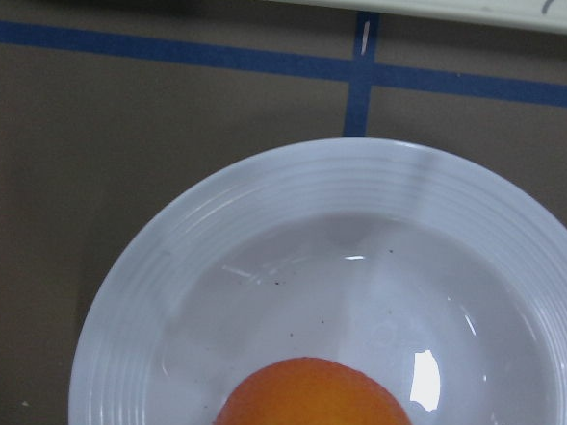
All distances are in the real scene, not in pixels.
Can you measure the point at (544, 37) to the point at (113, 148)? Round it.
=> 20 centimeters.
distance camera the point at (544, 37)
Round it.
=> 20 centimeters.
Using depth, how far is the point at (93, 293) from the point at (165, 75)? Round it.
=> 11 centimeters.
